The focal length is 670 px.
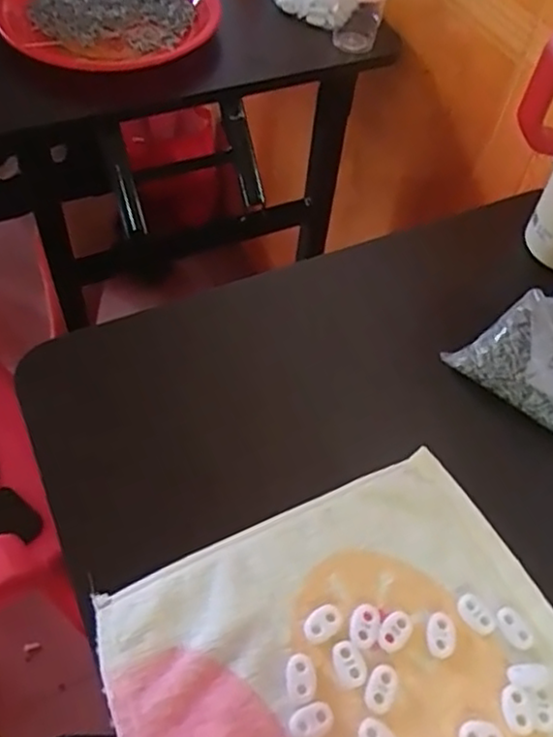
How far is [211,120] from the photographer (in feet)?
4.80

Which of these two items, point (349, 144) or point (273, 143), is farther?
point (273, 143)

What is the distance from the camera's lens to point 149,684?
14.04 inches

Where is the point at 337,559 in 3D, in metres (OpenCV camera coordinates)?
(0.035, 0.109, 0.395)

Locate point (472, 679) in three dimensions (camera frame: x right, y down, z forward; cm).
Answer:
(10.3, 16.2, 36.7)

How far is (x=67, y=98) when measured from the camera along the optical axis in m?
0.69

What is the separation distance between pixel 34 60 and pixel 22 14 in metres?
0.12

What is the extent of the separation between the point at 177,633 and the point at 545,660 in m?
0.20

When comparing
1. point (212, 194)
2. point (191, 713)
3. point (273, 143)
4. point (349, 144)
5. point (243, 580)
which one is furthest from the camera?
point (212, 194)

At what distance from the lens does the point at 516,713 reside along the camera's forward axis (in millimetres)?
357

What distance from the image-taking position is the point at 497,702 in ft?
1.18

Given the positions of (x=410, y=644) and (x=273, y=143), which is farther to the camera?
(x=273, y=143)

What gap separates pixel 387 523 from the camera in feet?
1.34

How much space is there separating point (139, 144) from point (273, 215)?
70.2 centimetres

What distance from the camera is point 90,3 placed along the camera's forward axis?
2.414 ft

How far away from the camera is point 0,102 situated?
707mm

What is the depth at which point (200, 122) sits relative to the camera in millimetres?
1459

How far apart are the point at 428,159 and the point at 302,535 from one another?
1.860ft

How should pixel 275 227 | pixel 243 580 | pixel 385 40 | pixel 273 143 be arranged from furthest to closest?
pixel 273 143
pixel 275 227
pixel 385 40
pixel 243 580

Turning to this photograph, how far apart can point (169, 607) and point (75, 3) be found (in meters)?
0.66

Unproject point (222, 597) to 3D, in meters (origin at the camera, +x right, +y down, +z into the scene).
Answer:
(-0.030, 0.125, 0.380)

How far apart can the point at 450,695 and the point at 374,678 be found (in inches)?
1.62
